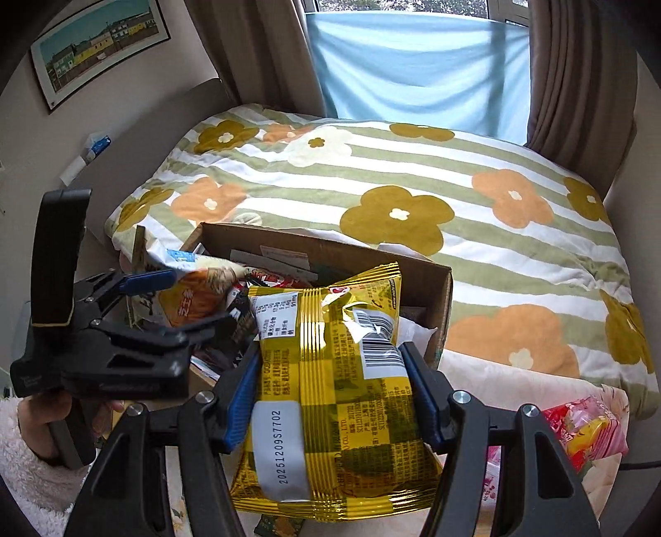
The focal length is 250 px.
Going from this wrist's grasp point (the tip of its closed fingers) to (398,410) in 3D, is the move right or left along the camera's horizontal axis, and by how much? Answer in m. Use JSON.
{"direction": "right", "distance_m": 0.022}

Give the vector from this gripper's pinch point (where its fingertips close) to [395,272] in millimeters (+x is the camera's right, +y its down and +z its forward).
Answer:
(33, -42, 1)

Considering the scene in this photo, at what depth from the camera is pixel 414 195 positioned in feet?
2.187

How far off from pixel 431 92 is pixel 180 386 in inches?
55.34

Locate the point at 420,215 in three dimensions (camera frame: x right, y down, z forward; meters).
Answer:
(0.236, -0.180, 0.625)

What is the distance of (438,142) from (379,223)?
495mm

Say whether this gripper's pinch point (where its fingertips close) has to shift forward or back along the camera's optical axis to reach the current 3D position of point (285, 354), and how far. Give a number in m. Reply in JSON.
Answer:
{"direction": "back", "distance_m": 0.036}

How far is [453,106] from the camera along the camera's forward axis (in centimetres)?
92.6

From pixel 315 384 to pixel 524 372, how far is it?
288 mm

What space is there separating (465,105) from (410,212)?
33.97 inches

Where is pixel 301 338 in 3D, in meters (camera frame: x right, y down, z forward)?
(-0.011, 0.022, 0.098)

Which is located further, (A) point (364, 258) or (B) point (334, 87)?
(B) point (334, 87)

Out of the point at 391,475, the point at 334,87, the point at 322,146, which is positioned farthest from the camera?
the point at 334,87

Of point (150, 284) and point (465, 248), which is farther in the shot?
point (465, 248)

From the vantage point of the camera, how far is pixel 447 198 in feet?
2.113

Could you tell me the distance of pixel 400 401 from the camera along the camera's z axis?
7.9 centimetres

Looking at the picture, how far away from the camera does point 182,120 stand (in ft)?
3.073

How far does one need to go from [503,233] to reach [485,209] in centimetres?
9.2

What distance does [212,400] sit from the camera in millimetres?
67

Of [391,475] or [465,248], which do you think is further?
[465,248]

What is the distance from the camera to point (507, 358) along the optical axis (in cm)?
34.2

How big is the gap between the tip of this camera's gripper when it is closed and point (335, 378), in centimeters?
4.5

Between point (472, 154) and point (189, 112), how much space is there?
1345 mm

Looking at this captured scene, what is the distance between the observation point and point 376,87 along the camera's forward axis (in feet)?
3.318

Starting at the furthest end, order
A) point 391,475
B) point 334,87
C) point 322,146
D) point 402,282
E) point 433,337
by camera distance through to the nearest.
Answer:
1. point 334,87
2. point 322,146
3. point 402,282
4. point 433,337
5. point 391,475

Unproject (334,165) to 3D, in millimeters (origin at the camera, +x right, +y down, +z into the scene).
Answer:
(12, -403, 805)

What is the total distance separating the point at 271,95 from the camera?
115.5cm
